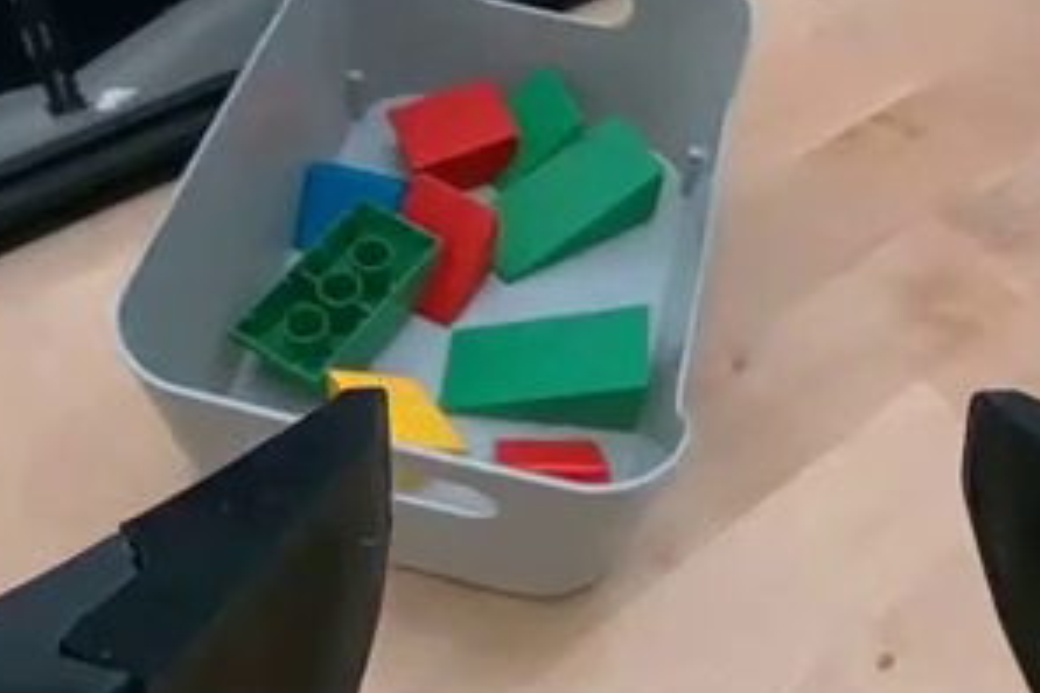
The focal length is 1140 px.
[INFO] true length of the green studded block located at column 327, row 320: 6.3 cm
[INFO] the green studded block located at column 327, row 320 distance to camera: 34.1 cm
